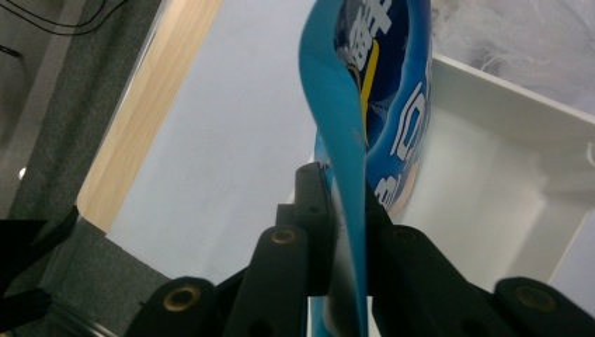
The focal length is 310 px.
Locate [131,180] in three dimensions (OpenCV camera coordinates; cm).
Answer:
(-20.2, 1.4, 36.7)

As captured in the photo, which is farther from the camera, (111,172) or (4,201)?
(4,201)

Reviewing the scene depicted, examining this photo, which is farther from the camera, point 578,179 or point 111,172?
point 111,172

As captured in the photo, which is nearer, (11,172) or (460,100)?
(460,100)

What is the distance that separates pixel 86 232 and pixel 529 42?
4.425 ft

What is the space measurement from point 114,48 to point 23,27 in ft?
1.438

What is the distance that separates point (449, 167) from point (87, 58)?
137.3 centimetres

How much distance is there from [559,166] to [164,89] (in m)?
0.405

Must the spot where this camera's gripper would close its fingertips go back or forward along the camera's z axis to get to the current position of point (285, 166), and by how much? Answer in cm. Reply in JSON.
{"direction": "forward", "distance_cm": 20.3}

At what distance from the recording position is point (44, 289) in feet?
3.732

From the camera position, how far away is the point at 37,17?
1.222 metres

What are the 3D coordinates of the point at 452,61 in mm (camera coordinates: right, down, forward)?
(111, -77, 217)

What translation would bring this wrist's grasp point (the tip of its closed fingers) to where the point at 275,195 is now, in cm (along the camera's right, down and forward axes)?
(-3.3, 2.1, 20.3)

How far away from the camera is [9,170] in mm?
1216

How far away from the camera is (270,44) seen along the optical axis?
1.076 feet

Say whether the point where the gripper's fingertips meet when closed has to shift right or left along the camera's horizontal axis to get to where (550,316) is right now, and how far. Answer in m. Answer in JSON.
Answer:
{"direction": "right", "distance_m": 0.034}

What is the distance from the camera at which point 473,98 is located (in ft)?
0.796

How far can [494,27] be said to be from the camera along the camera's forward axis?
0.246 meters

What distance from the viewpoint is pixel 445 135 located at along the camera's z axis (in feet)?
0.938

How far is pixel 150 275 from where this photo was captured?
1.064m

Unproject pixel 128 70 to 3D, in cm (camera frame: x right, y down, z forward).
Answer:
(-63.6, -36.7, 113.4)

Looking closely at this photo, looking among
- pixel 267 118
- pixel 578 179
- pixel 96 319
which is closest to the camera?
pixel 578 179

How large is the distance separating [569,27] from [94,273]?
1.386 meters

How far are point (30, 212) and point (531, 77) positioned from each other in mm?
1570

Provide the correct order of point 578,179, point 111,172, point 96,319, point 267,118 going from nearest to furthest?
1. point 578,179
2. point 267,118
3. point 111,172
4. point 96,319

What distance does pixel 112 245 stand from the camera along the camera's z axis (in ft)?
3.603

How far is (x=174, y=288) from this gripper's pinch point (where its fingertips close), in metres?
0.066
